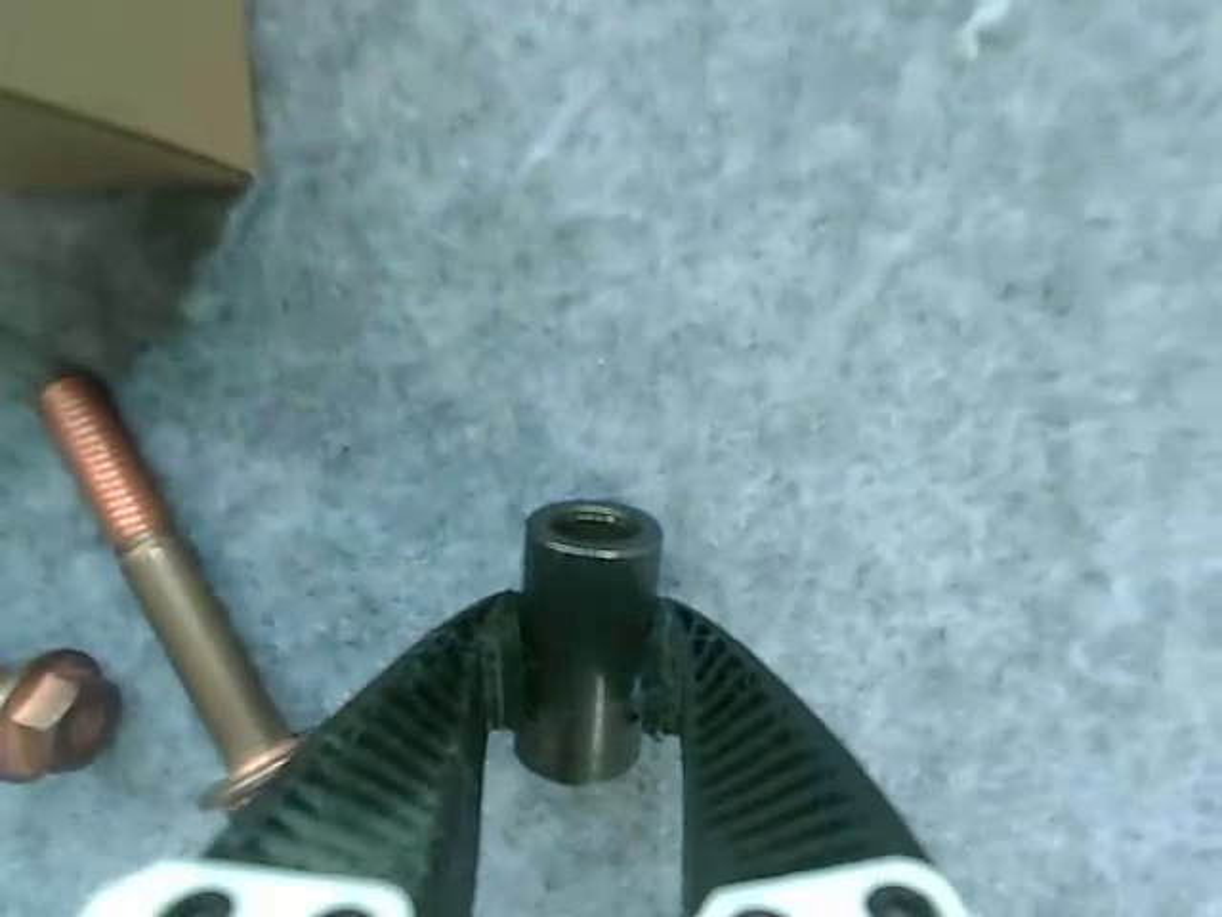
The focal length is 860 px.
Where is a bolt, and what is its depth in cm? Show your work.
Pixel: (58, 698)
Edges: (60, 650), (60, 772)
Size in the image = 772 − 650 = 122 px
Actual size ≈ 1.8 cm
Distance from the camera = focal length × actual size / size in the image = 860 × 1.8 / 122 = 12.7 cm
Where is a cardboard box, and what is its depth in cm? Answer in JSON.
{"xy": [125, 94], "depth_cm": 9.6}
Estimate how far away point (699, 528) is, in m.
0.13
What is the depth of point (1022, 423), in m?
0.12
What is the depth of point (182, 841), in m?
0.14
